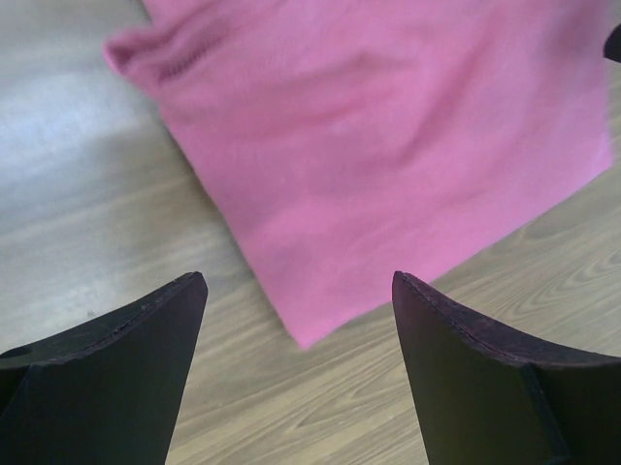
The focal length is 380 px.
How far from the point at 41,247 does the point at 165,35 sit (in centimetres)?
11.2

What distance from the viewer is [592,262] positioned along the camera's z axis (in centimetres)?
32.8

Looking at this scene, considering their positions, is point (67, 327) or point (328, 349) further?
point (328, 349)

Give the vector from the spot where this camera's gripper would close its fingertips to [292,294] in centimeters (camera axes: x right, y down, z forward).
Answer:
(-0.6, 1.5, 6.3)

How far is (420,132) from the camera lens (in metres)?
0.216

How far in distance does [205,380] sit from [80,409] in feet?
0.567

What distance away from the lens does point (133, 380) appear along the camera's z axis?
89 mm

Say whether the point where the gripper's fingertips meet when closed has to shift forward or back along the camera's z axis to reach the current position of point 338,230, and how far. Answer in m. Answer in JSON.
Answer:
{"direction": "forward", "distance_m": 0.062}

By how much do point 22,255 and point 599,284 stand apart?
1.421 feet

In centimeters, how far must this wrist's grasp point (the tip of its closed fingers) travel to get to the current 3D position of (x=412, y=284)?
4.6

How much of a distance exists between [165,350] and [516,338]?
0.091 meters

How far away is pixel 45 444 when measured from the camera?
0.063 meters

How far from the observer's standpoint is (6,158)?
0.521 ft

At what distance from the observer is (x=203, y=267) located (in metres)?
0.206

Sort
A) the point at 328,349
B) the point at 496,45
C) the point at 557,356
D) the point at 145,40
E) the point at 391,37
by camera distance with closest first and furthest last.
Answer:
the point at 557,356 < the point at 145,40 < the point at 391,37 < the point at 496,45 < the point at 328,349

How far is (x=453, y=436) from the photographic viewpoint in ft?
0.283

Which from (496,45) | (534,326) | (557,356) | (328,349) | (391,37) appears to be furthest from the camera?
(534,326)

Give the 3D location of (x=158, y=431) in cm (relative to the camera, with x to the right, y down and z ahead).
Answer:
(-4.2, 5.3, 10.3)

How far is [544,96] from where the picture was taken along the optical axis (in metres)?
0.236

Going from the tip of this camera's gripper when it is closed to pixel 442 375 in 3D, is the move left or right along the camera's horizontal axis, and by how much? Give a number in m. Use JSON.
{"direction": "right", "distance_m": 0.038}

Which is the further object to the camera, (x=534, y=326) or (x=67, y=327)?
(x=534, y=326)

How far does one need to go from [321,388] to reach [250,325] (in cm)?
8.0

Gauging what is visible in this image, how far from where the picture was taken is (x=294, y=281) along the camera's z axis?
211 millimetres

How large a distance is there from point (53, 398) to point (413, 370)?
0.311 feet

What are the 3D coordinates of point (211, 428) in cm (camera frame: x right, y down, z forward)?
(-6.7, 12.5, 24.6)

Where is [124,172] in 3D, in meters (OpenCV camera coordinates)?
(-0.088, -0.031, 0.177)

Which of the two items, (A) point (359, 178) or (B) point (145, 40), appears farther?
(A) point (359, 178)
